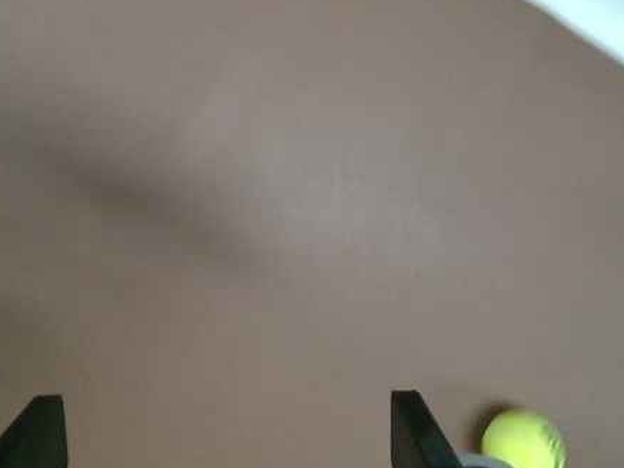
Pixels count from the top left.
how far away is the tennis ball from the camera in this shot 18.8 in
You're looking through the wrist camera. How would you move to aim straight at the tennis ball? right by 9.3 in / down by 7.1 in
